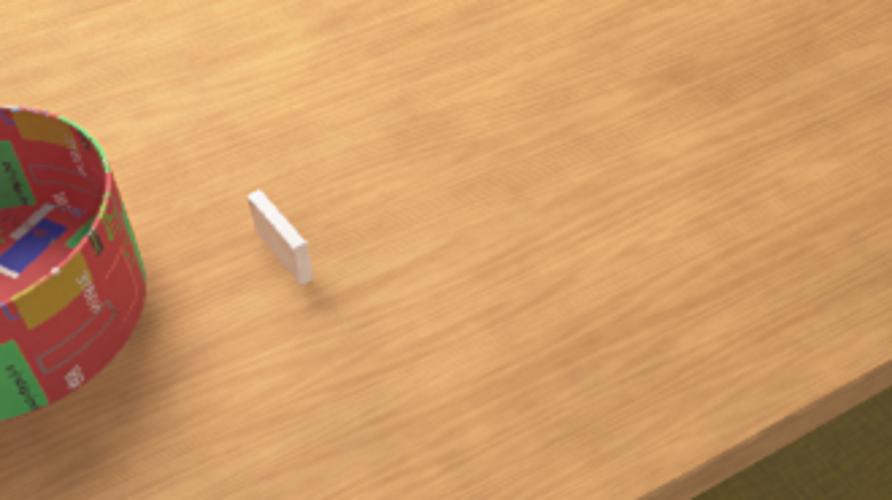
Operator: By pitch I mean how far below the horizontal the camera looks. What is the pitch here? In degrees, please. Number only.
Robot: 46
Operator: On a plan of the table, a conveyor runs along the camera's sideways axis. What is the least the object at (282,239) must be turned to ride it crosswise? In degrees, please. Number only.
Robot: 35
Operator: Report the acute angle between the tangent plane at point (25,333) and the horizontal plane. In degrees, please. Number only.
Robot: 90
